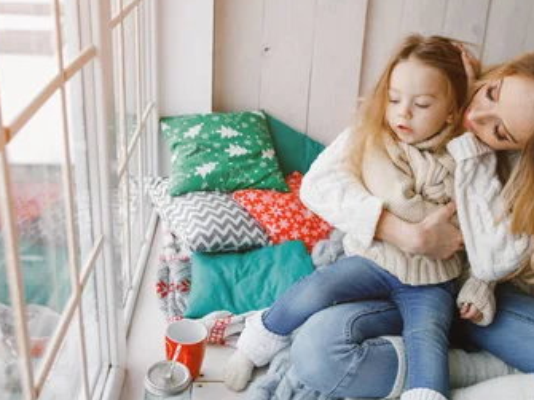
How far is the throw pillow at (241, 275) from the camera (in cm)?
173.1
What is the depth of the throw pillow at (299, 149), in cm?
224.8
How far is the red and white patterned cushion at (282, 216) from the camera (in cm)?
192.7
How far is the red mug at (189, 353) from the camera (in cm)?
136.8
